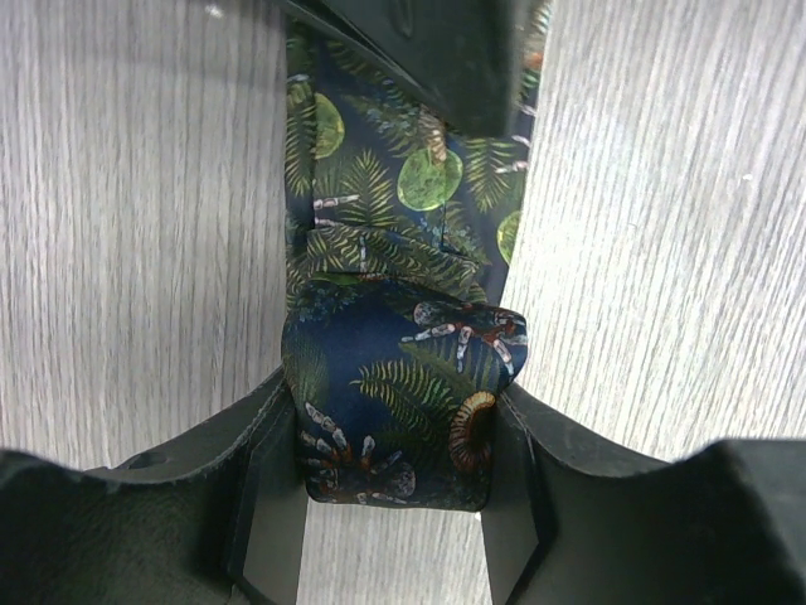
Operator: Tell me how far the end effector's fingertips are from the fabric at (401,349). I need it in meters.
Robot: 0.046 meters.
